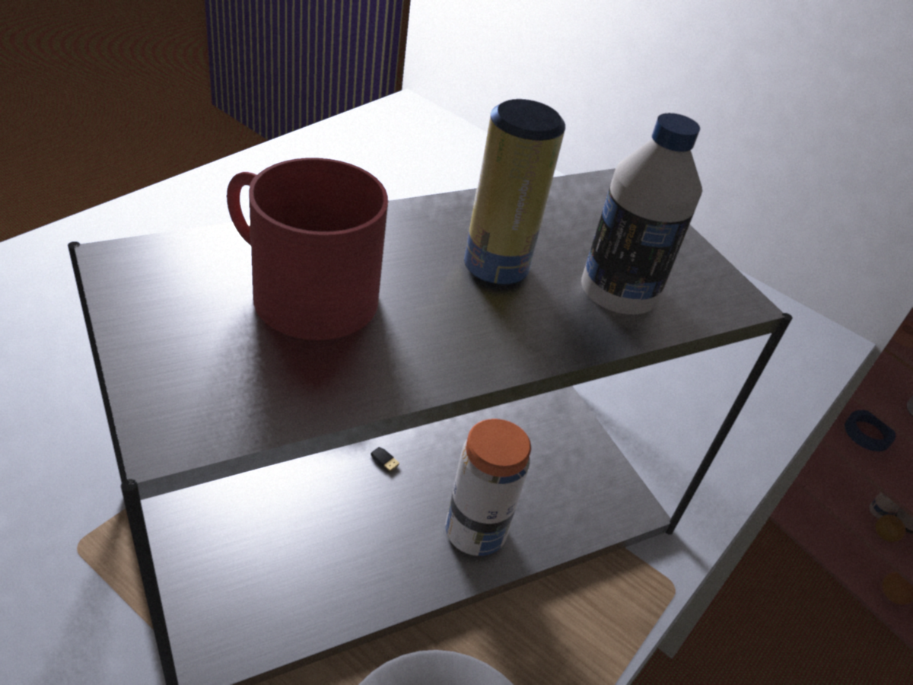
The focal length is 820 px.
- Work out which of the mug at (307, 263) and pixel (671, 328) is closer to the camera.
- the mug at (307, 263)
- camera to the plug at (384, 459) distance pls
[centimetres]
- 85.3 centimetres
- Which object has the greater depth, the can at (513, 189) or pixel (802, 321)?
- pixel (802, 321)
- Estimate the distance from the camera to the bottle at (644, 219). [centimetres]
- 57.5 centimetres
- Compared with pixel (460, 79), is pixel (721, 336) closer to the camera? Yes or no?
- yes
